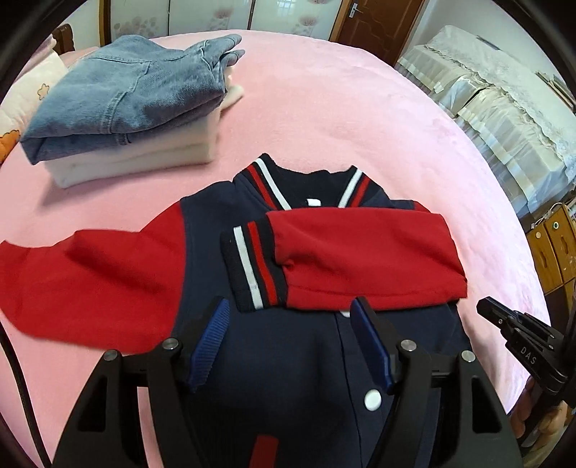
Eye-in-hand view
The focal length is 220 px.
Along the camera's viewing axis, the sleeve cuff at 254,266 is 17 cm out.
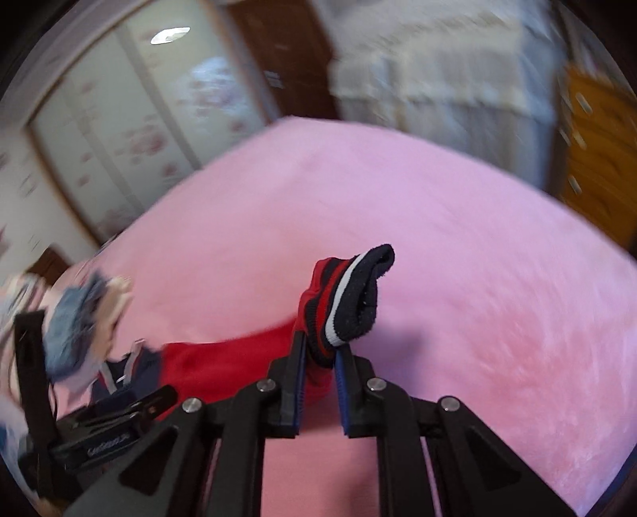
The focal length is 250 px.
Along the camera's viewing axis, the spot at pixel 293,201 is 40 cm out.
